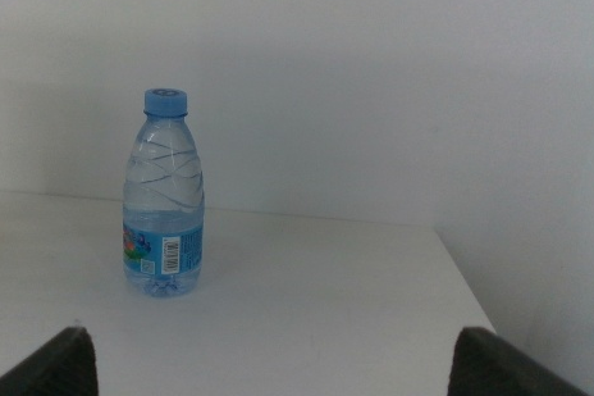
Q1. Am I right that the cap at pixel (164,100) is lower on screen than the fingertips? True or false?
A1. False.

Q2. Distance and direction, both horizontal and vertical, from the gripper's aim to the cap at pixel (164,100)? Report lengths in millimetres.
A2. Left by 66 mm, up by 3 mm.

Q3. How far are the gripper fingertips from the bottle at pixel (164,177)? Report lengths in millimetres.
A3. 333 mm.

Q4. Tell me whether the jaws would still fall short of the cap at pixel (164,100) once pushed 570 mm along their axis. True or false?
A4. False.

